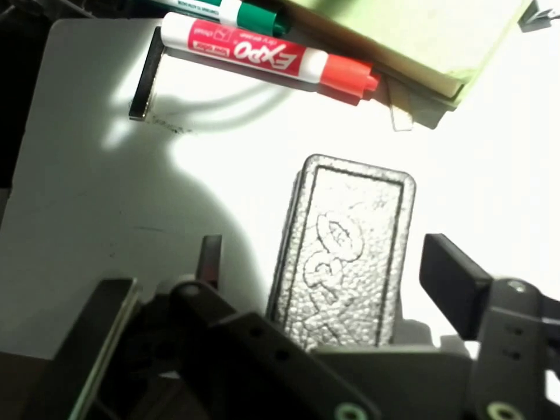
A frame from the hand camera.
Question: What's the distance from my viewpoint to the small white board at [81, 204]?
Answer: 0.226m from the camera.

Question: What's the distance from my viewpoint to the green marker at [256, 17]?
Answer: 0.218m from the camera.

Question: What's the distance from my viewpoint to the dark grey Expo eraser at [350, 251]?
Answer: 0.208m from the camera.

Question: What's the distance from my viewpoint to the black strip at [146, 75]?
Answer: 0.231m from the camera.

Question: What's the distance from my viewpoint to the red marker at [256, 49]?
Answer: 0.218m from the camera.

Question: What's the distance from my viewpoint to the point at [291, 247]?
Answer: 0.204m from the camera.

